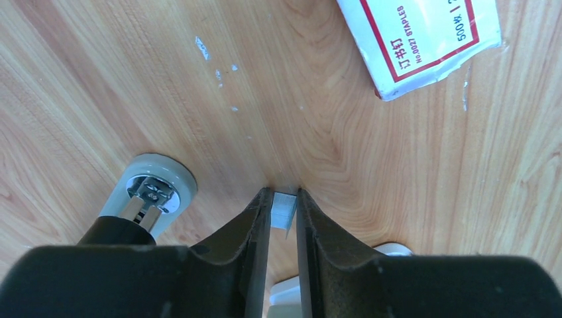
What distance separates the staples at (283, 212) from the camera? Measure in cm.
about 15.3 cm

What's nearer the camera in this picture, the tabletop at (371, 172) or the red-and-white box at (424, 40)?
the red-and-white box

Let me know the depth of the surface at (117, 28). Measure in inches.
about 4.2 in

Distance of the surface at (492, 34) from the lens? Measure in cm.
about 8.5 cm

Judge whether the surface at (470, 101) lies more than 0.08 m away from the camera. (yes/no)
yes

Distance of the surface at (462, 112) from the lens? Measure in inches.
about 4.5 in

